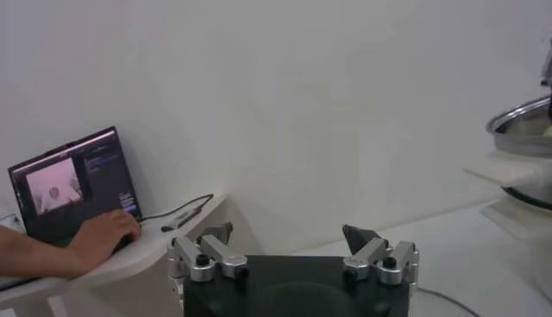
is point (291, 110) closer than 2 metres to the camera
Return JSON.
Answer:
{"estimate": true}
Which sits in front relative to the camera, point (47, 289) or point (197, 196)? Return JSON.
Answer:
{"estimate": "point (47, 289)"}
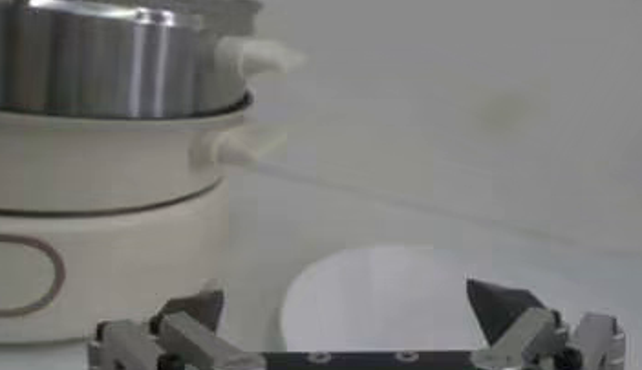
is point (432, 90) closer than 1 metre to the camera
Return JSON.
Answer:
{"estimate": true}
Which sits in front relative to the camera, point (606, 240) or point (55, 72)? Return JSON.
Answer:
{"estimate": "point (55, 72)"}
